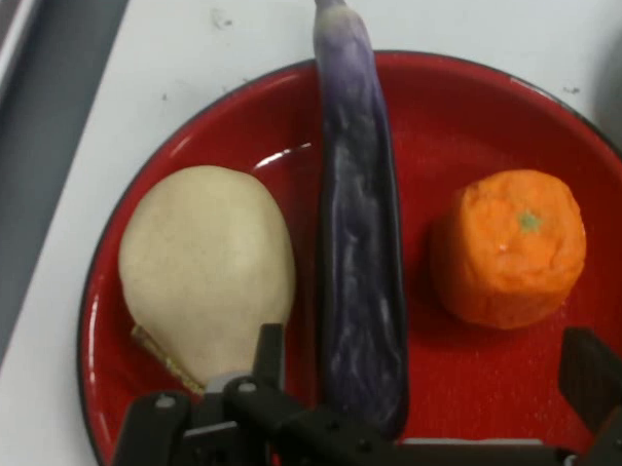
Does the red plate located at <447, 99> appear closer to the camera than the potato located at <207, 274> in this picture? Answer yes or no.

no

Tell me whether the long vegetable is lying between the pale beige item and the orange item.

Yes, it is

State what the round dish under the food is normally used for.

It is normally used for holding or serving food.

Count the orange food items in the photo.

One

